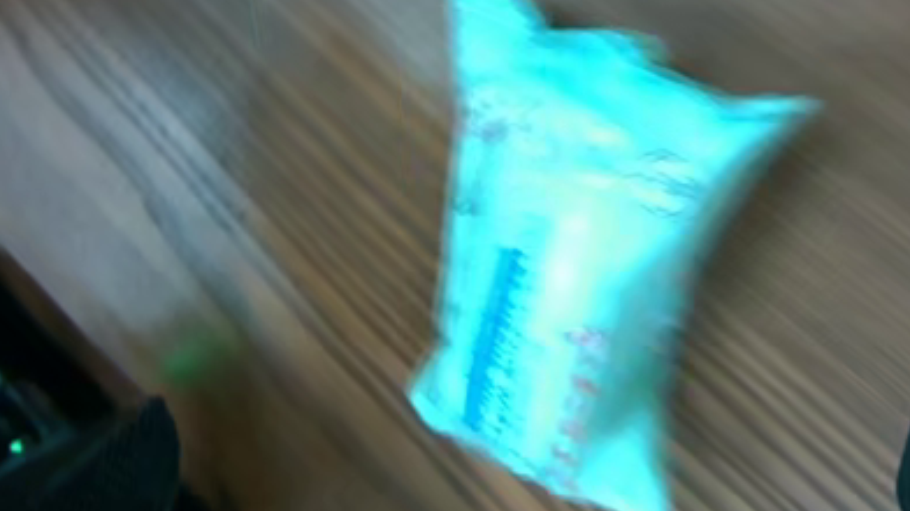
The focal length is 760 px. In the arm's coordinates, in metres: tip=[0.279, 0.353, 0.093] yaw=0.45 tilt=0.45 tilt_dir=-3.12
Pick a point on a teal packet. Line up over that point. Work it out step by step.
Teal packet: at (609, 156)
Spot straight below the gripper: (674, 259)
Error right in the image ≈ -0.014 m
Error up in the image ≈ 0.021 m
Image right, in the arm's axes = (cos(yaw), sin(yaw)) = (cos(0.45), sin(0.45)) = (0.900, 0.435)
Image up, in the arm's axes = (-sin(yaw), cos(yaw)) = (-0.435, 0.900)
Move = error right × image right + error up × image up = -0.014 × (0.900, 0.435) + 0.021 × (-0.435, 0.900) = (-0.022, 0.013) m
Goal = tip + move = (0.279, 0.353) + (-0.022, 0.013) = (0.257, 0.366) m
Distance to move = √((-0.022)² + 0.013²) = 0.026 m
Already lined up (within 0.02 m)? 0.026 ≥ 0.02, so no
